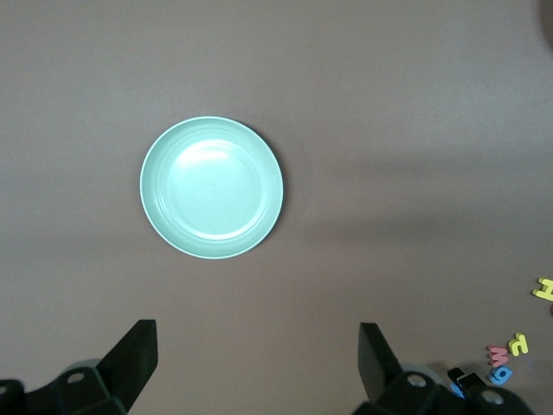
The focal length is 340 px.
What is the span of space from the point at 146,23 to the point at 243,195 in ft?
0.872

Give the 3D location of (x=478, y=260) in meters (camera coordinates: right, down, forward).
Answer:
(0.306, 0.081, 0.513)

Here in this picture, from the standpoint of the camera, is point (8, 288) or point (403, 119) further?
point (8, 288)

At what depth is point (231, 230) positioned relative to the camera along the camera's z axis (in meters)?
0.506

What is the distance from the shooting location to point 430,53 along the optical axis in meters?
0.458

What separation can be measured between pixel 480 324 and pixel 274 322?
326mm

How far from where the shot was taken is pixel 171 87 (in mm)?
475

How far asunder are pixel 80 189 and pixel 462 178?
1.828 feet

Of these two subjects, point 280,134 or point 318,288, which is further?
point 318,288

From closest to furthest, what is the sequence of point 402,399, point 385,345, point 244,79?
1. point 402,399
2. point 385,345
3. point 244,79

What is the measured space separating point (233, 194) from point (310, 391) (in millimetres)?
353

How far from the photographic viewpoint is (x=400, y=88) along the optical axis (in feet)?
1.533

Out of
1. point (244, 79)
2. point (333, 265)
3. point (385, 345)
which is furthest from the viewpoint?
point (333, 265)

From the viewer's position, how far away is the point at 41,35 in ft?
1.530

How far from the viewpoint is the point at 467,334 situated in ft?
1.761

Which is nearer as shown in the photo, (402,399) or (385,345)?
(402,399)

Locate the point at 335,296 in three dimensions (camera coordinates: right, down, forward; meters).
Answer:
(0.092, 0.139, 0.530)

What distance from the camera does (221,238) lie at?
506 millimetres

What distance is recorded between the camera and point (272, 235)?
1.684 feet

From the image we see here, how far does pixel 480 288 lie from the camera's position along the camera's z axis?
52.1 cm

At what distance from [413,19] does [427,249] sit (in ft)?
1.055

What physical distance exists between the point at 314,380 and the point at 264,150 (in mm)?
381

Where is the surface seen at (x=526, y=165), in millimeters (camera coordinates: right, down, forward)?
(359, -60, 484)
